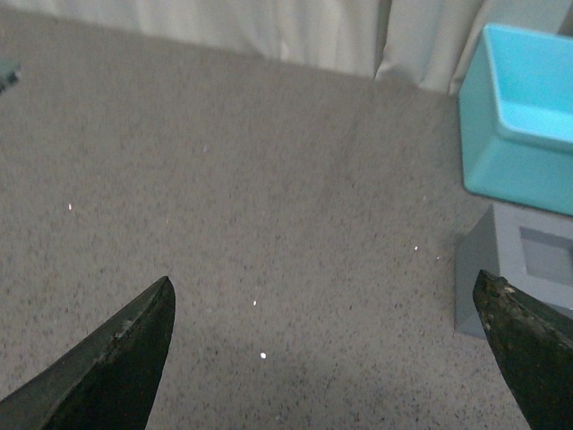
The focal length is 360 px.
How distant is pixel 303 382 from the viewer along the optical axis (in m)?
0.29

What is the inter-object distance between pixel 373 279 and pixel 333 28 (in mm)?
408

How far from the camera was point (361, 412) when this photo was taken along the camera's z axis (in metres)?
0.28

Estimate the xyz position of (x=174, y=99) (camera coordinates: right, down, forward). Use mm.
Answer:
(-163, -176, 518)

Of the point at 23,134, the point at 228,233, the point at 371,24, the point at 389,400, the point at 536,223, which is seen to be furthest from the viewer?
the point at 371,24

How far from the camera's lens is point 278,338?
1.011 feet

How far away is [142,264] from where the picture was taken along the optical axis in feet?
1.13

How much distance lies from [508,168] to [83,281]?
447mm

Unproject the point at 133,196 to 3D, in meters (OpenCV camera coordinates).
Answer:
(-0.170, -0.027, 0.398)

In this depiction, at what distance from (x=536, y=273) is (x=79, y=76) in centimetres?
63.6

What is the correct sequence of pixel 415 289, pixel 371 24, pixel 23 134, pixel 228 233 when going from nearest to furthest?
pixel 415 289 → pixel 228 233 → pixel 23 134 → pixel 371 24

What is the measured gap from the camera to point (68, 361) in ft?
0.22

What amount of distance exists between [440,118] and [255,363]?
0.44 meters

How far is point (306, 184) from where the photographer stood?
1.395ft

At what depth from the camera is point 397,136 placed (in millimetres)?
494

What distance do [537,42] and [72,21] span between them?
2.525 ft

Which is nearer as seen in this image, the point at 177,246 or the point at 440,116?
the point at 177,246

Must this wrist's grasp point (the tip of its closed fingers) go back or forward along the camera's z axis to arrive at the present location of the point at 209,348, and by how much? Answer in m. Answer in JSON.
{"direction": "forward", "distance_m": 0.197}

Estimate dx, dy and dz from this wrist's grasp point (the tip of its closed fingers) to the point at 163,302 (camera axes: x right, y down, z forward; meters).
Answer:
(-0.041, 0.002, -0.011)

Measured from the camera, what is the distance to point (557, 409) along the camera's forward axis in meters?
0.07

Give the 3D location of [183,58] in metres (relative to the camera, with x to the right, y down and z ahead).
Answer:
(-0.171, -0.270, 0.591)

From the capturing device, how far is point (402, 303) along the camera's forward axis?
336mm

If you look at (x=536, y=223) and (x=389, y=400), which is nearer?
(x=389, y=400)

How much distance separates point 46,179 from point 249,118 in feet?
0.85

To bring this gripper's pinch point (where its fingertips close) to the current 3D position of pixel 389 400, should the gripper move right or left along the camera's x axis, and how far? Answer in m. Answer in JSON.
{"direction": "right", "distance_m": 0.072}

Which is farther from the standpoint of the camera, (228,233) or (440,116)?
(440,116)

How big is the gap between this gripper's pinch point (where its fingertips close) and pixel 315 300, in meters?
0.24
